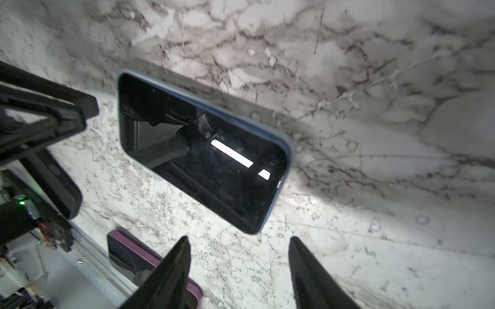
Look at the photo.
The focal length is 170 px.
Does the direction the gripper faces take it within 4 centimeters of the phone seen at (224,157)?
yes
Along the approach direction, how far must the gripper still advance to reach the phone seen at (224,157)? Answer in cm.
roughly 4.8 centimeters
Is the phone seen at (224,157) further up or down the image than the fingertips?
up
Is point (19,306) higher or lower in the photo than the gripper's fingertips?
lower
